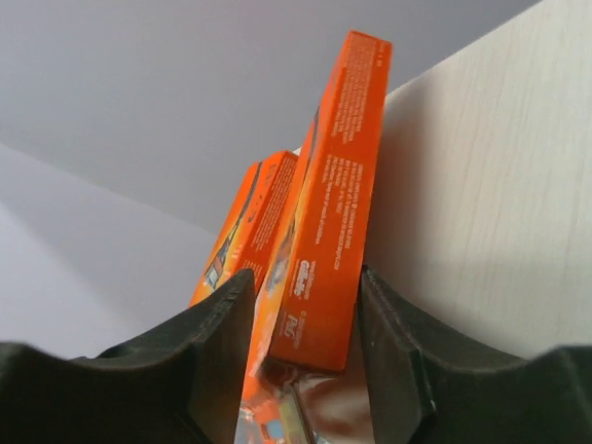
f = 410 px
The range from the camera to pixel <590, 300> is 100mm.
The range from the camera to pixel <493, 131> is 157mm.
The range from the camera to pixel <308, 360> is 120mm.
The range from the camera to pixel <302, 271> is 135mm.
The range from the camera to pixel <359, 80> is 186mm.
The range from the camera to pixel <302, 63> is 395mm.
